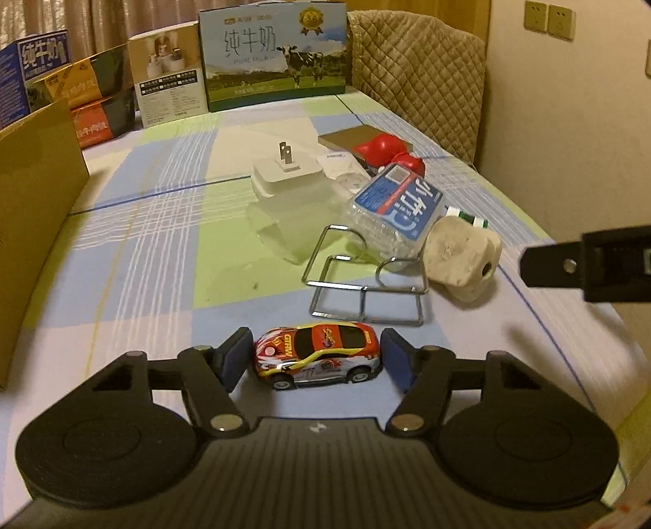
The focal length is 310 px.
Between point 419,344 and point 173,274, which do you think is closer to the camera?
point 419,344

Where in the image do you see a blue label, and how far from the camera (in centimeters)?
(398, 212), 20.1 centimeters

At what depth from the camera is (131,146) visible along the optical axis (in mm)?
403

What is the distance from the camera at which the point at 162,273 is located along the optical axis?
0.209 m

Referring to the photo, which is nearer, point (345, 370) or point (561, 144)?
point (345, 370)

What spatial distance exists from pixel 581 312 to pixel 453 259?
0.125 metres

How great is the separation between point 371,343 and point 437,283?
84mm

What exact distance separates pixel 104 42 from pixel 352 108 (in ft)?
4.261

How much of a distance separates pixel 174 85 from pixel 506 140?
2.820ft

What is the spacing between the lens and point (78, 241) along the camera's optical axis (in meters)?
0.238

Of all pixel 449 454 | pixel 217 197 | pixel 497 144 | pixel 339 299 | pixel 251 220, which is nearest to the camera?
pixel 449 454

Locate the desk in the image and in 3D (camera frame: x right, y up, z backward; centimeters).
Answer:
[151,261], at (-13.8, 0.2, -21.8)

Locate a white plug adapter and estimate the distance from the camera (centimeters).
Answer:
(290, 176), 26.0 centimeters

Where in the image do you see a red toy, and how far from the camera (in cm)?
(387, 151), 28.5 cm

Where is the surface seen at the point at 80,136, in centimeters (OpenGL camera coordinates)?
(-45.4, 23.5, -40.2)

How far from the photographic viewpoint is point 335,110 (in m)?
0.479

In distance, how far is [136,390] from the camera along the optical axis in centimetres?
6.7

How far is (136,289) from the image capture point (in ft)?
0.643

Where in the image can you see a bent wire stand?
[364, 289]

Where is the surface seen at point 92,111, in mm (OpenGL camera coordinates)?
(-408, 268, -378)

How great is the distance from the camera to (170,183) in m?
0.307

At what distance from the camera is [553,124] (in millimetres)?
565
